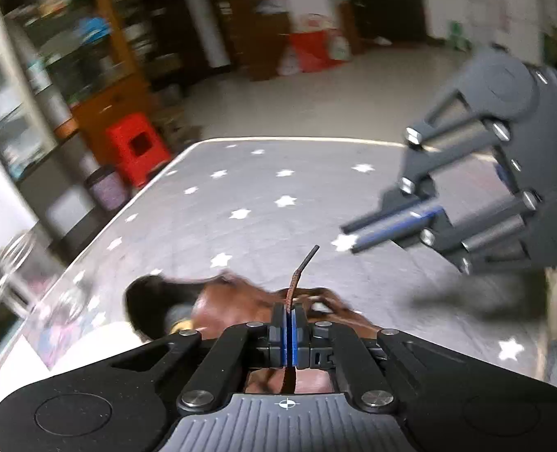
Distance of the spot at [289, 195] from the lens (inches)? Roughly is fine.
roughly 16 in
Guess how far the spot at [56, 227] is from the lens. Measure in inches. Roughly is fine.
roughly 70 in
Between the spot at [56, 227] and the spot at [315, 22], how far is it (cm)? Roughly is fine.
roughly 378 cm
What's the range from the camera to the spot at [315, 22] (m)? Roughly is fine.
roughly 3.40 m
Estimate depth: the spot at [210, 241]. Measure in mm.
roughly 380 mm
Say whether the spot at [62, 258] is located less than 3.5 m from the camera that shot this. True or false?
true
